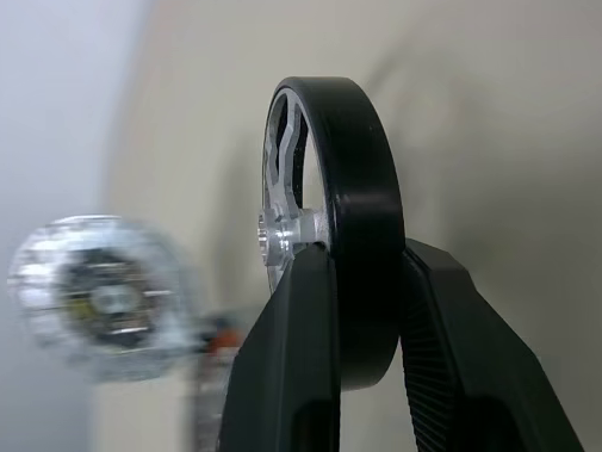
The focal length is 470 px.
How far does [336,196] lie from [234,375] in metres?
0.03

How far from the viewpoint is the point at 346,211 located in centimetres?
8.1

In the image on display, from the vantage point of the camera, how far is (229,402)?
0.06 meters

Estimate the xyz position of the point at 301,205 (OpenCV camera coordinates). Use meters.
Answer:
(0.000, -0.007, 0.152)

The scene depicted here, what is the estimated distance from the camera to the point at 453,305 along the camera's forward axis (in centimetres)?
6.9

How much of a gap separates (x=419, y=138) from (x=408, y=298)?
7.9 cm

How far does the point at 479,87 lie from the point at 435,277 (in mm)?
76

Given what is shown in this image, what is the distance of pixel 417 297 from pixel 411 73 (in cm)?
10.0

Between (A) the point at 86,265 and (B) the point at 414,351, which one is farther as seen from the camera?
(A) the point at 86,265

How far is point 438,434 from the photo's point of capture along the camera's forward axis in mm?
68

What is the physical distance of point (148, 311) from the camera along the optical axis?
230mm

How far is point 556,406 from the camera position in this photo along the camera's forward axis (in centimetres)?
6.1

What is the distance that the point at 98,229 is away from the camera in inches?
8.61

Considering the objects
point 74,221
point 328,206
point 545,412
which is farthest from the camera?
point 74,221

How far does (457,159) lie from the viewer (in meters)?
0.13

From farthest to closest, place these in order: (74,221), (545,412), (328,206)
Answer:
(74,221)
(328,206)
(545,412)

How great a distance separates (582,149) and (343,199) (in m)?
0.07

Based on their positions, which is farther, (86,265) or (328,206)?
(86,265)

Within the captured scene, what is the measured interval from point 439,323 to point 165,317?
0.18 meters

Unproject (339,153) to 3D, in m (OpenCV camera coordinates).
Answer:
(0.007, -0.013, 0.086)

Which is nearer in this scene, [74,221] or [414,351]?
[414,351]

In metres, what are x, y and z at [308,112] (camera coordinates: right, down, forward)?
(0.002, -0.023, 0.093)

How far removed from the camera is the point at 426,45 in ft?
0.48
